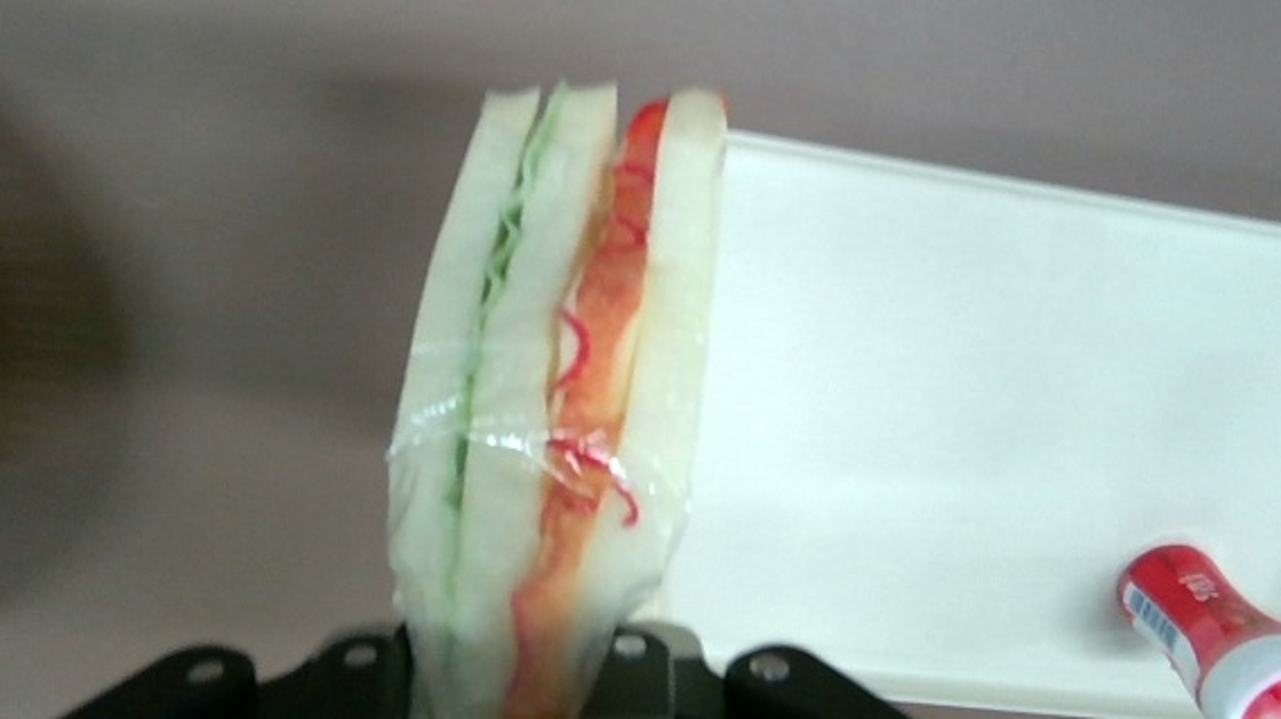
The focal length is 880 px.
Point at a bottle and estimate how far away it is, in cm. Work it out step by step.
Pixel: (1237, 652)
Opposite edges: (1191, 695), (1271, 616)
Apparent size = √((1271 - 1191)² + (695 - 616)²) = 112 px
Actual size ≈ 4.7 cm
Distance = focal length · actual size / apparent size = 880 · 4.7 / 112 = 36.9 cm
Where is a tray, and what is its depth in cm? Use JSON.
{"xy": [984, 436], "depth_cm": 40.7}
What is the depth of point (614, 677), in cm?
11.3
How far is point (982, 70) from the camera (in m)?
0.366
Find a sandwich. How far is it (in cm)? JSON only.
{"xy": [567, 436], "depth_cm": 13.1}
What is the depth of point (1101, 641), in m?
0.445
